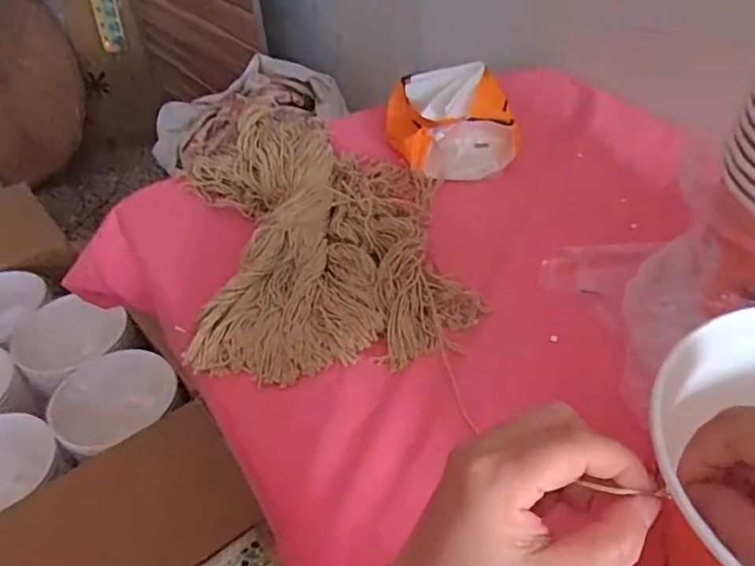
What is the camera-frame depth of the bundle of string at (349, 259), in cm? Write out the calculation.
Edges: (201, 311), (484, 311)
Real span parallel to the image plane ≈ 25.1 cm
Span in pixels = 484 − 201 = 283 px
Focal length ≈ 580 px
Distance from the camera = focal length × real span / span in pixels = 580 × 25.1 / 283 = 51.4 cm
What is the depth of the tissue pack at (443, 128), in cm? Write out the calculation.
Edges: (386, 127), (516, 127)
Real span parallel to the image plane ≈ 13.8 cm
Span in pixels = 516 − 386 = 130 px
Distance from the camera = focal length × real span / span in pixels = 580 × 13.8 / 130 = 61.6 cm
